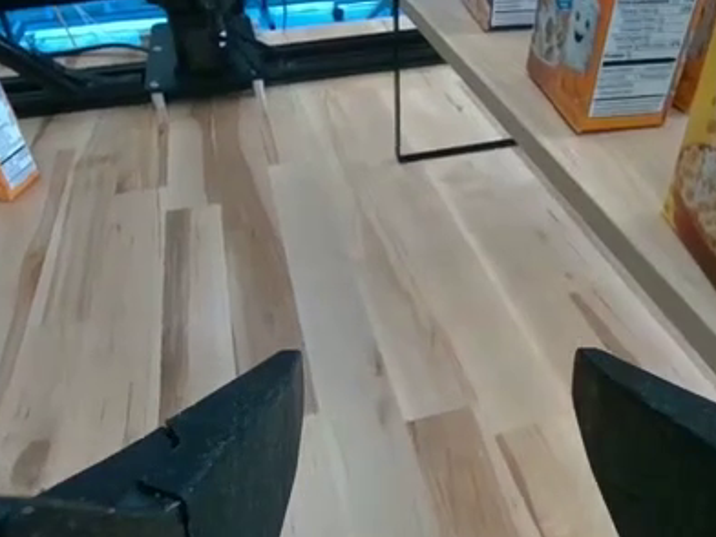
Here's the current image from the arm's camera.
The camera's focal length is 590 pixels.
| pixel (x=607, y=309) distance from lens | 38cm |
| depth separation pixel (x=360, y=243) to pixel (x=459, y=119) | 15cm |
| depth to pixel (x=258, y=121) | 61cm |
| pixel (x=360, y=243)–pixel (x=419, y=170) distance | 12cm |
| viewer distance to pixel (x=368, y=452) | 31cm |
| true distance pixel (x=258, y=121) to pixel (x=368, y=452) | 40cm |
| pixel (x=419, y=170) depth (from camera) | 53cm |
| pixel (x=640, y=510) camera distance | 8cm |
